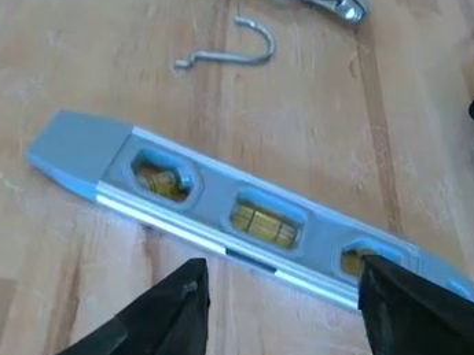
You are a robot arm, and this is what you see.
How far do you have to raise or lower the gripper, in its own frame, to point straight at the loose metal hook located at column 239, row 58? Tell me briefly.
It's 4.2 cm up in the gripper's frame.
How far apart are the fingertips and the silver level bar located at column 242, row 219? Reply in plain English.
Straight-line range from the fingertips to the silver level bar located at column 242, row 219: 10.2 cm.
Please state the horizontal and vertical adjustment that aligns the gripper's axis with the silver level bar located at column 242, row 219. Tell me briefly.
Move the gripper 1.0 cm left and 2.6 cm down.
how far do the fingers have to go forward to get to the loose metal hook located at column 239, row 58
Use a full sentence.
Projected onto the approach axis, the distance from the fingertips to the loose metal hook located at column 239, row 58 comes to 19.9 cm.
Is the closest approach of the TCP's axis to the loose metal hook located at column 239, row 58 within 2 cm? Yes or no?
No.
